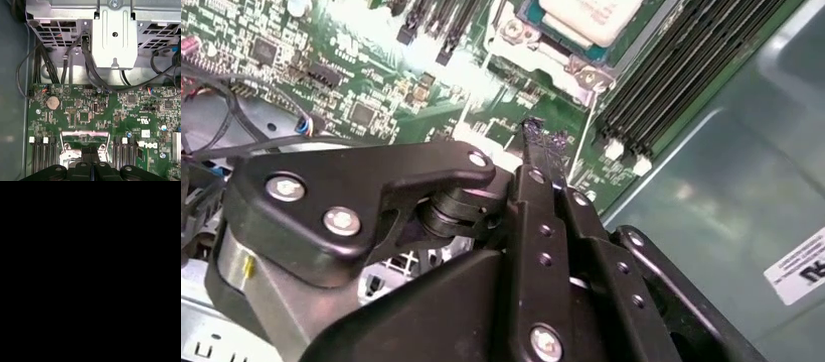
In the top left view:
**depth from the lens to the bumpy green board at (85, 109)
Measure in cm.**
Somewhere near 23.4 cm.

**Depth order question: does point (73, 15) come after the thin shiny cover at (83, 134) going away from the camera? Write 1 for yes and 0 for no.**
0

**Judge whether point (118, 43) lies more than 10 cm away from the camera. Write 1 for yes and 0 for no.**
1

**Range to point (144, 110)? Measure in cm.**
Somewhere near 23.9 cm.

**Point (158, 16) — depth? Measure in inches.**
Around 6.6 in.

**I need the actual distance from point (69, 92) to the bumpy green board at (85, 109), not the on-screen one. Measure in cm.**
Close to 3.7 cm.

